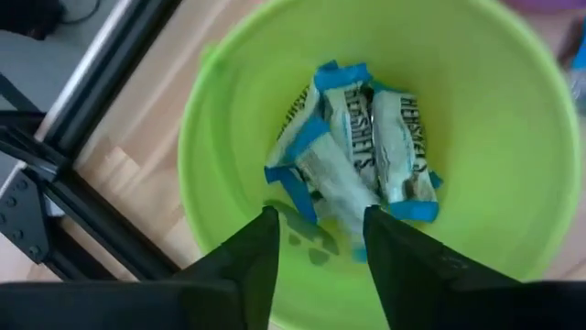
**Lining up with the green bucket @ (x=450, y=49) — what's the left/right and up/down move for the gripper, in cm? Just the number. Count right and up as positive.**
[5.6, 6.0]

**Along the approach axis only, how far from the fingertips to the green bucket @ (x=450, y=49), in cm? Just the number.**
3.9

